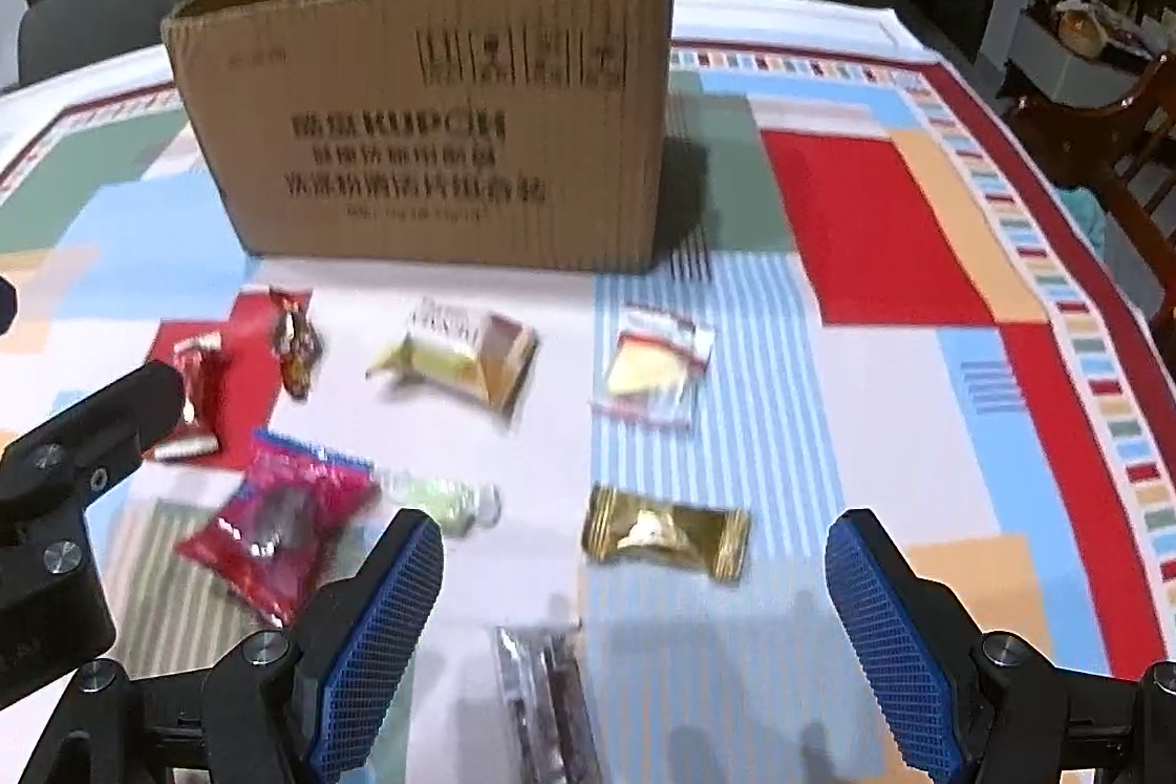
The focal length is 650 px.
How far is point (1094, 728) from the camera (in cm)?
5.8
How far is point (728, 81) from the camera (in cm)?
47.6
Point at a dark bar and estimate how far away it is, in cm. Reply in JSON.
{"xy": [557, 730], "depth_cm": 17.0}
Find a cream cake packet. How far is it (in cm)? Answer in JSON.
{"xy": [463, 358], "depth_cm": 25.0}
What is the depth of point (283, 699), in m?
0.068
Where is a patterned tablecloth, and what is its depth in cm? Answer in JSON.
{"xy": [888, 237], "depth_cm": 35.1}
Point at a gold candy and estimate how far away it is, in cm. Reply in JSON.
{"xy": [667, 531], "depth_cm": 22.4}
